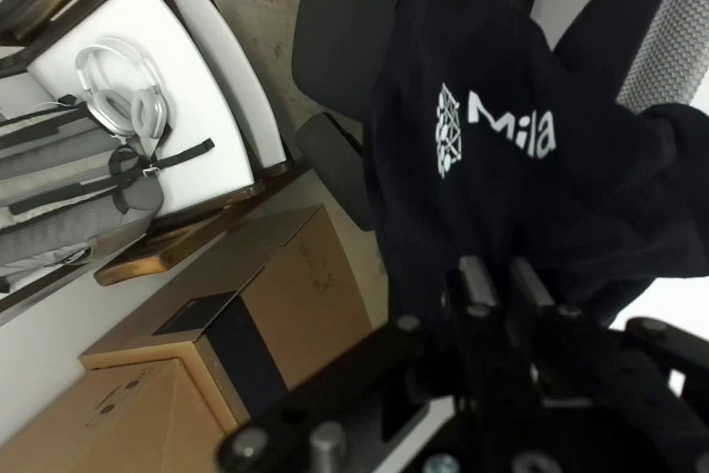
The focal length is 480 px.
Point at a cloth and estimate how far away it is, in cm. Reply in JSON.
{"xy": [518, 168], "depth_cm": 19.3}
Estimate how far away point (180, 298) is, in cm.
124.8
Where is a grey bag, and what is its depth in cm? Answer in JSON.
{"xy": [71, 188], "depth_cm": 99.7}
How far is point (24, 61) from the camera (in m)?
1.021
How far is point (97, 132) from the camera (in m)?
1.017
